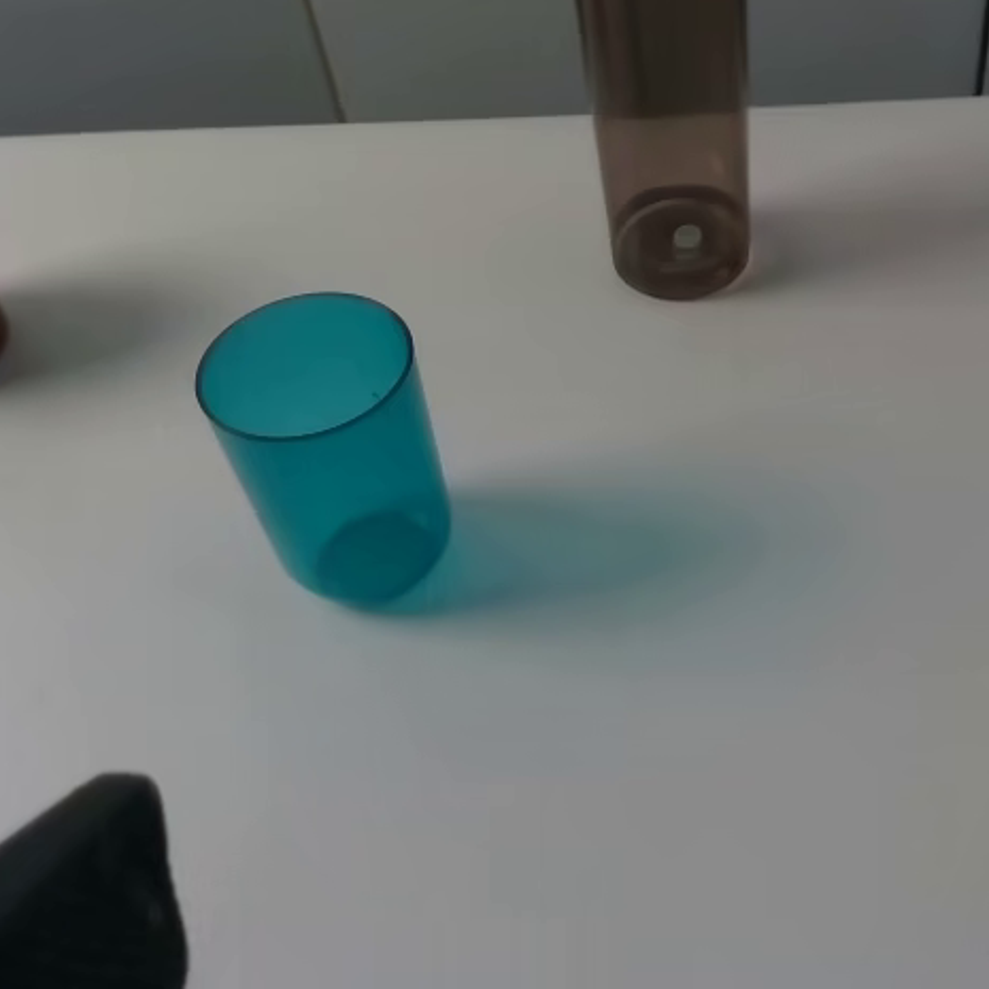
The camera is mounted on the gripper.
[request] Quick check: the teal cup at [328, 447] wider than 130 millimetres?
[reply] no
[request] Can you tell how far the teal cup at [328, 447] is from the camera?
[reply] about 392 millimetres
[request] Compute the real length of the teal cup at [328, 447].
[reply] about 106 millimetres
[request] How far back from the lens is the bottle at [666, 141]?
[reply] about 495 millimetres
